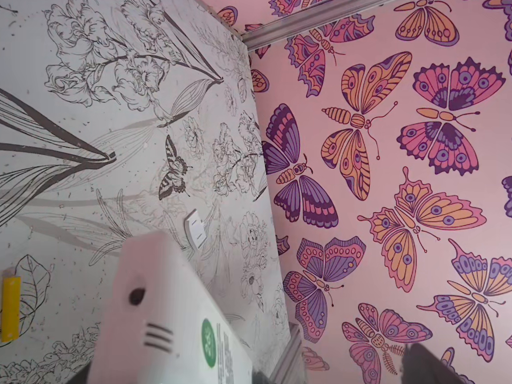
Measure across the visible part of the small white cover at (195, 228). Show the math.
Real span ≈ 5.2 cm
Opposite edges: (189, 213), (202, 246)
Span in pixels = √((202 - 189)² + (246 - 213)²) = 35 px
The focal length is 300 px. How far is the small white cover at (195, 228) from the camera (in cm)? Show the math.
Distance from the camera = focal length × real span / span in pixels = 300 × 5.2 / 35 = 44.6 cm
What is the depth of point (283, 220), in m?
0.820
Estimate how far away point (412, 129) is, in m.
0.685
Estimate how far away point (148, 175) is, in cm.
38.4
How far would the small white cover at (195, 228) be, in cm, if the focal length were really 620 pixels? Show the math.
Distance from the camera = focal length × real span / span in pixels = 620 × 5.2 / 35 = 92.1 cm
